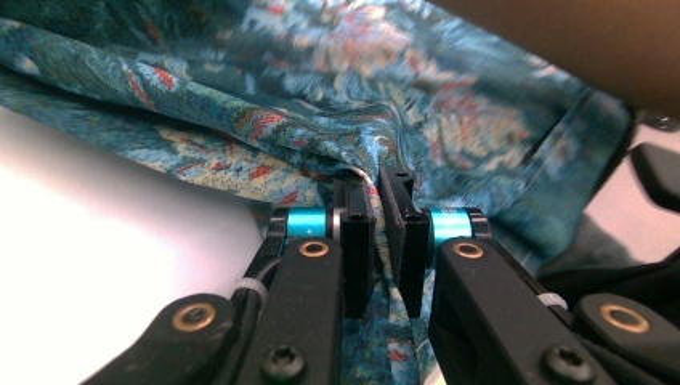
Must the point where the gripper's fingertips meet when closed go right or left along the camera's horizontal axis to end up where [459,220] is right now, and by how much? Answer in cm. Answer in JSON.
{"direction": "right", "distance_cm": 2.0}

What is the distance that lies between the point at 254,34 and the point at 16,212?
14.7cm

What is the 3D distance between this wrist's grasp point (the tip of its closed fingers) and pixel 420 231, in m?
0.03

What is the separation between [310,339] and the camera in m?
0.05

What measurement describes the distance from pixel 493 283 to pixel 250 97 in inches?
6.28

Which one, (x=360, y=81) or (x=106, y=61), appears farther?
(x=360, y=81)

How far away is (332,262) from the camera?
0.232ft

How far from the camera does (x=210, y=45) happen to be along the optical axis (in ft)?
0.66

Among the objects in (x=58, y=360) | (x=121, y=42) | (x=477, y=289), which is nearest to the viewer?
(x=477, y=289)

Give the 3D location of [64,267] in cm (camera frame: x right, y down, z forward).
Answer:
(-10.6, 2.9, 13.3)

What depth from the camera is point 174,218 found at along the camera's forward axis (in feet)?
0.51

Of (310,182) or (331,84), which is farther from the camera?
(331,84)

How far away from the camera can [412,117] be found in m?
0.20

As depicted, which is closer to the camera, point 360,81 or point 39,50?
point 39,50

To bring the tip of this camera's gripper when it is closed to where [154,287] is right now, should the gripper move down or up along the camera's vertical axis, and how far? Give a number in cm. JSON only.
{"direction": "down", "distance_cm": 3.2}

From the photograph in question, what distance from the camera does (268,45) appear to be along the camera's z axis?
0.21 m

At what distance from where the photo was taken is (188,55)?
197mm

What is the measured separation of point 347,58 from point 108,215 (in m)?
0.16

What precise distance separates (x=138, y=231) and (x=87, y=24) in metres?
0.12

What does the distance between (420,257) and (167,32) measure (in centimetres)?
19.1

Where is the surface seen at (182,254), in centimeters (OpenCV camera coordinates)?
(-6.6, 2.7, 14.6)

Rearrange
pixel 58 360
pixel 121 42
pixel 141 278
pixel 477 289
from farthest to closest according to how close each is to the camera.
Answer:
1. pixel 121 42
2. pixel 141 278
3. pixel 58 360
4. pixel 477 289

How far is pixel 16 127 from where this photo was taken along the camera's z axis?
0.16m

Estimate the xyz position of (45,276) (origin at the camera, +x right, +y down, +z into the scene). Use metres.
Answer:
(-0.110, 0.032, 0.129)

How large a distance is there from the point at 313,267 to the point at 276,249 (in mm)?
17

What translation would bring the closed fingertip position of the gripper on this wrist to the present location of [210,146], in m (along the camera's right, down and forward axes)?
(-0.066, -0.026, 0.038)

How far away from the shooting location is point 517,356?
1.89 inches
